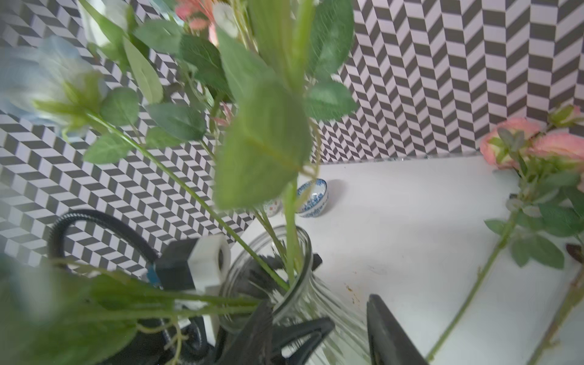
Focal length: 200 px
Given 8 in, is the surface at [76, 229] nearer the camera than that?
No
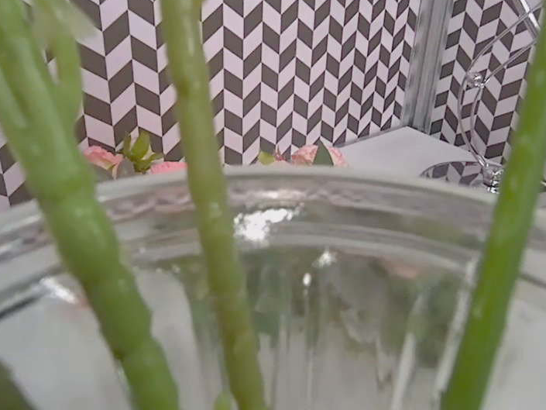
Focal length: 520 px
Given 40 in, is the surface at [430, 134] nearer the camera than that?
Yes
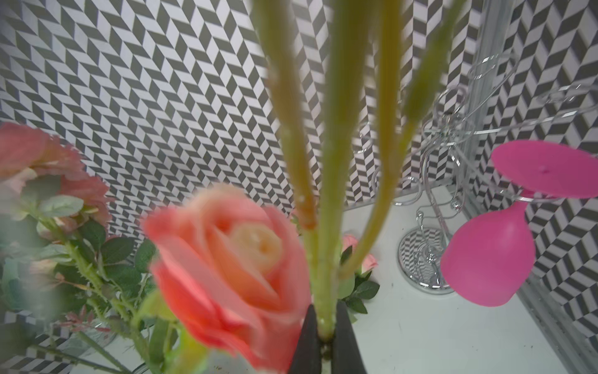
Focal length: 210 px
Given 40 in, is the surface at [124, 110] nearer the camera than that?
Yes
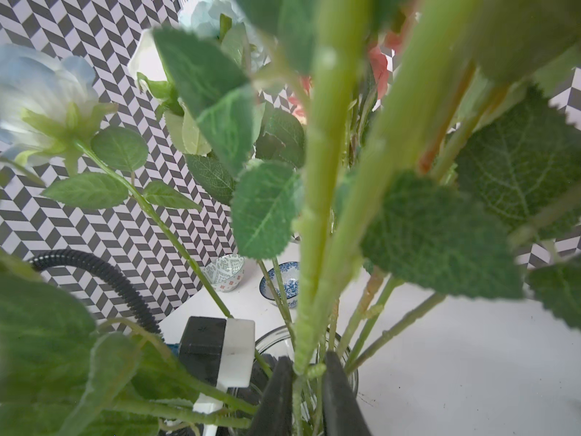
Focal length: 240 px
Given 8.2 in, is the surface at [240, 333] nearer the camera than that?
Yes
